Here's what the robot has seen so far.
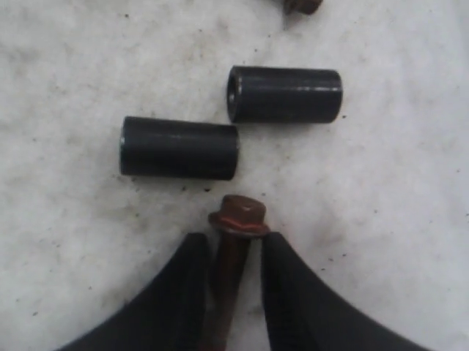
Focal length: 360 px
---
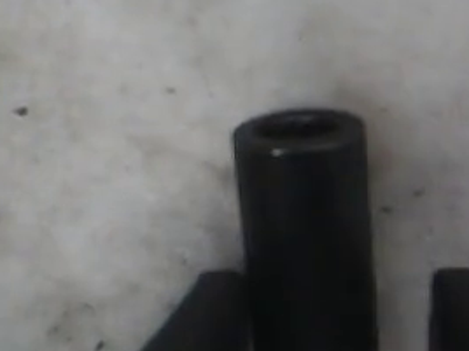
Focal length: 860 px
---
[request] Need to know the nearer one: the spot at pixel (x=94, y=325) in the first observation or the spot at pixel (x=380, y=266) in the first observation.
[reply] Should be the spot at pixel (x=94, y=325) in the first observation.
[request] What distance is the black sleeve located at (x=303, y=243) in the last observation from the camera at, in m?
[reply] Roughly 0.111 m.
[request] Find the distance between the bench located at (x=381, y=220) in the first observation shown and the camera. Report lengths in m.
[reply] 0.136 m.
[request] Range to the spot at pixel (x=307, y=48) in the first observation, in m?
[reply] 0.125 m or so.
